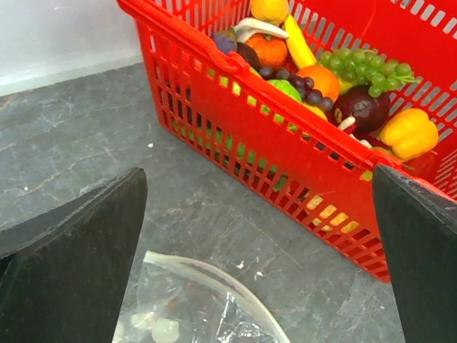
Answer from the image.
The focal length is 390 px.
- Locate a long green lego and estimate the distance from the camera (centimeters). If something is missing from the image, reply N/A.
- N/A
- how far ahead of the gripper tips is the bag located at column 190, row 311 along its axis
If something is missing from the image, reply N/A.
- Approx. 3.7 cm.
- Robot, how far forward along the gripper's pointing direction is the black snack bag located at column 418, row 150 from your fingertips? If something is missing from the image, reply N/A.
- N/A
